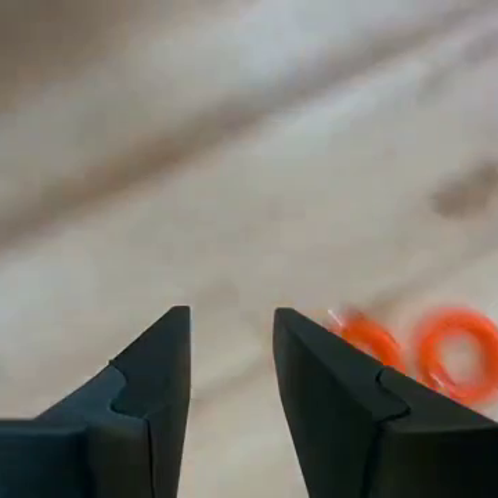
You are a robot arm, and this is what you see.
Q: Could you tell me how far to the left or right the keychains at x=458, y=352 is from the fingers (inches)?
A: Just about 4.5 inches right.
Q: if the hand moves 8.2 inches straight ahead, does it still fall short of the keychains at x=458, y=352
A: no
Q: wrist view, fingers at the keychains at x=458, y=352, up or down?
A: Down, in the camera frame.
